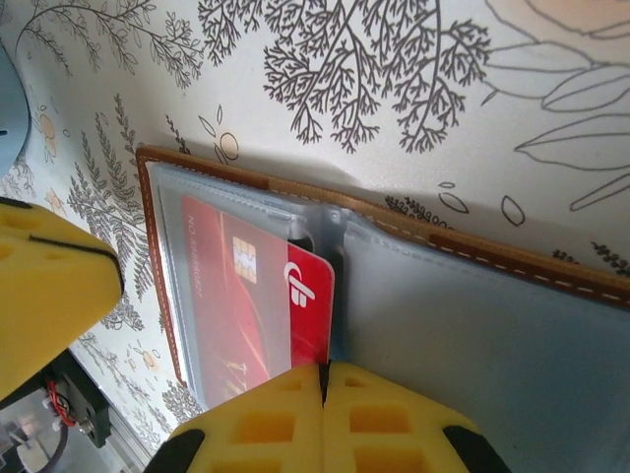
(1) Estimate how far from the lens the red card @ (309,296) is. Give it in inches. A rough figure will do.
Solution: 3in
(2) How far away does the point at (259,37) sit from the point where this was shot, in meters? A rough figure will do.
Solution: 0.09m
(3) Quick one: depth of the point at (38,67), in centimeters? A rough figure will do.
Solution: 16cm
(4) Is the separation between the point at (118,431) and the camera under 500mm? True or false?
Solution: true
